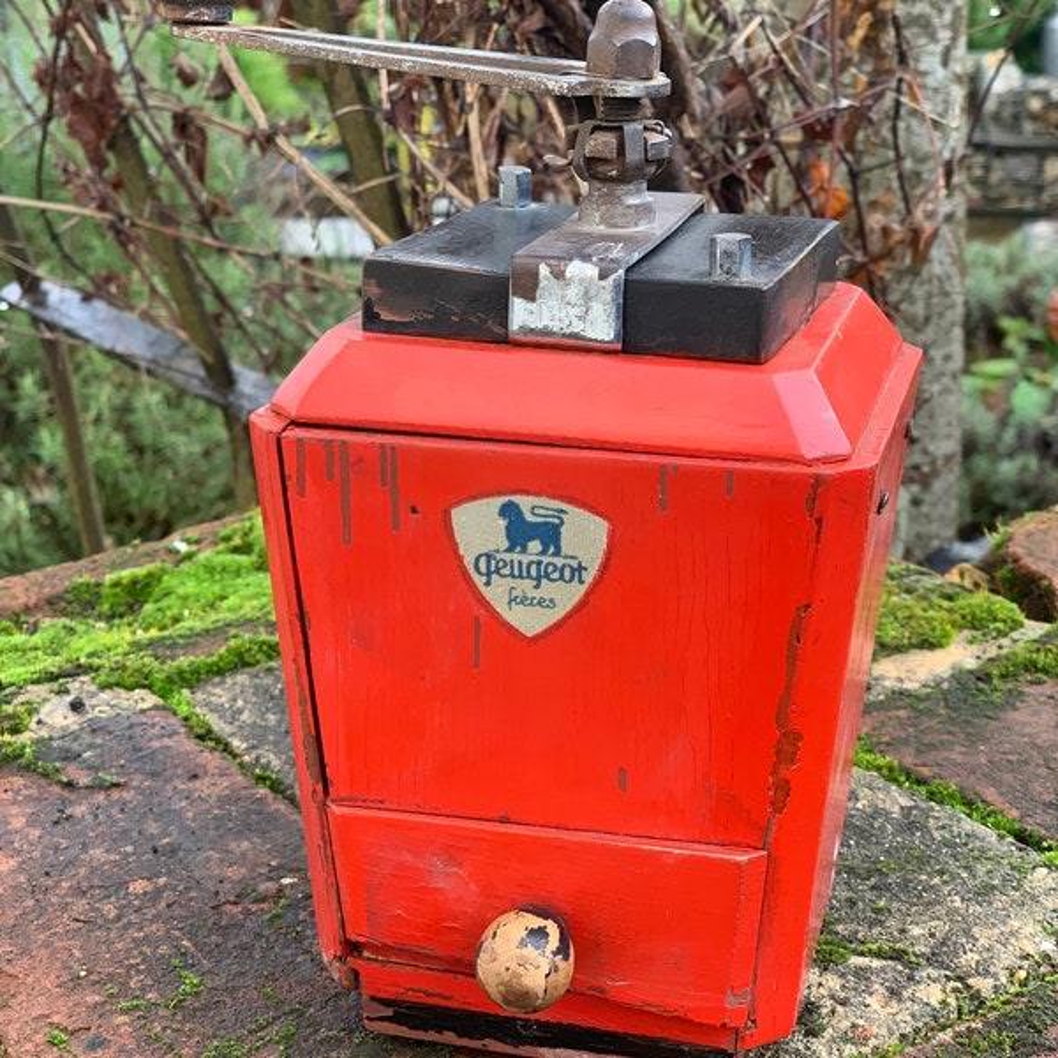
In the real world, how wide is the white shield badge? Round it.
3 centimeters
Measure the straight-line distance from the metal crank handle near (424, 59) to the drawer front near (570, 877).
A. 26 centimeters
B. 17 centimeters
B
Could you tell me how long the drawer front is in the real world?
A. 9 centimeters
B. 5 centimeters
A
